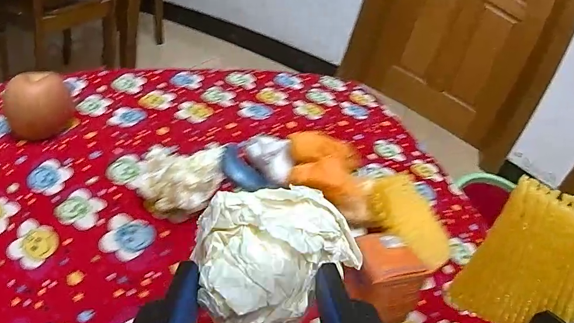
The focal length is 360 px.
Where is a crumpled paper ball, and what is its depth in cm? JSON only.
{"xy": [266, 254], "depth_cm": 10.4}
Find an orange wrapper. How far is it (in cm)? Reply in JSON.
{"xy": [325, 166], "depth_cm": 24.7}
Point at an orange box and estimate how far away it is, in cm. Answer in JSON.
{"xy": [389, 278], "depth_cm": 19.6}
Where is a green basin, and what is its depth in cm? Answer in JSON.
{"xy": [481, 178], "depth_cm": 47.3}
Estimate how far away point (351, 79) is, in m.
1.796
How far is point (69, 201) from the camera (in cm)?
25.6
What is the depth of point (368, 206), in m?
0.261
